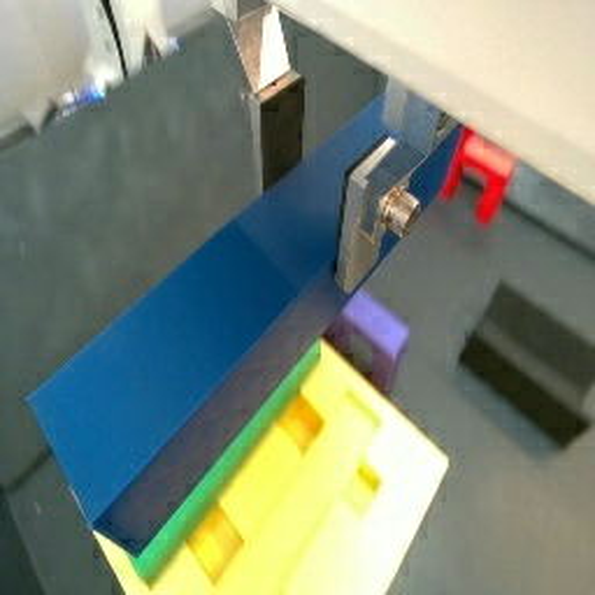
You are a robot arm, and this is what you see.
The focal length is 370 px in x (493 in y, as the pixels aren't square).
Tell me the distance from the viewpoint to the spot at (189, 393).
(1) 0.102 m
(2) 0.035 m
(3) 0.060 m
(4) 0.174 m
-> 1
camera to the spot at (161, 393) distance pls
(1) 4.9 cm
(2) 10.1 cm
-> 2
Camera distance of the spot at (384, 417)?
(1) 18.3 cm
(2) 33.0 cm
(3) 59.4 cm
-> 2
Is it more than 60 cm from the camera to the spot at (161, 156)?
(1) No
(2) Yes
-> 1
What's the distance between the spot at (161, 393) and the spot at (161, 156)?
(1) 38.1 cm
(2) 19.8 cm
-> 1
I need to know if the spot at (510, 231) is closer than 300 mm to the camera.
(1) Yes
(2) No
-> 2
